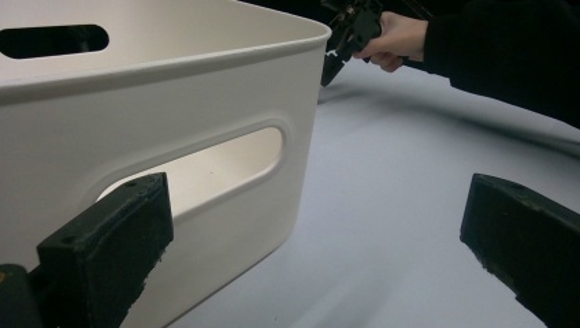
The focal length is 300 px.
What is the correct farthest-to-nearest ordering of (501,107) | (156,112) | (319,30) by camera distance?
(501,107)
(319,30)
(156,112)

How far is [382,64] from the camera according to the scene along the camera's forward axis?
44.0cm

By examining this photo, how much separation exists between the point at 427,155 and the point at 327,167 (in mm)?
126

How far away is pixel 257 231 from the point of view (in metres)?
0.186

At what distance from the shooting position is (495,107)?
1.554 feet

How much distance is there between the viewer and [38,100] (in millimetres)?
77

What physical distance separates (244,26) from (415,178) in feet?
0.718

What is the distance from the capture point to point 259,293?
0.189m

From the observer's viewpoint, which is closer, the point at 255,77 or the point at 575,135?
the point at 255,77

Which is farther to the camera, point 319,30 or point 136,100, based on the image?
point 319,30

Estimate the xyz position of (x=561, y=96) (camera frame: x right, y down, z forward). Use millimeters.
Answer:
(319, -80, 347)

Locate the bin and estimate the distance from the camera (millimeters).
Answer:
[170,137], 111 millimeters

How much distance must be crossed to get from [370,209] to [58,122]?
230mm

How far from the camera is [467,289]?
203 millimetres

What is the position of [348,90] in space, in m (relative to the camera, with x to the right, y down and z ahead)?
(0.094, -0.119, 0.482)

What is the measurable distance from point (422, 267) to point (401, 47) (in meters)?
0.313

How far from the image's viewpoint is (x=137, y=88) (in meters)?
0.094

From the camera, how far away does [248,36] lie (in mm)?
201
